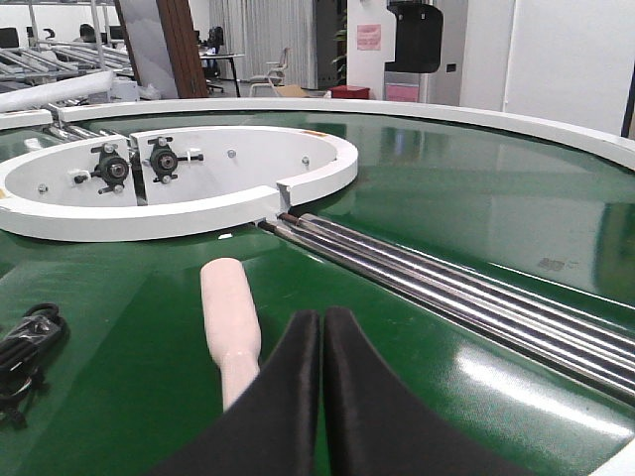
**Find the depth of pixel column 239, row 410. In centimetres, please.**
Estimated at 7.6 centimetres.

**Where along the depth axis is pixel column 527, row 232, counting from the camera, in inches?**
Roughly 25.2 inches.

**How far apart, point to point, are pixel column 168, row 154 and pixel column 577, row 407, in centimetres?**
approx 95.5 centimetres

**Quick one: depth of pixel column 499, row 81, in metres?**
I'd say 3.393 metres.

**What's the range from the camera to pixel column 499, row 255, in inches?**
That's 22.8 inches.

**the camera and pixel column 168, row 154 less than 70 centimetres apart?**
no

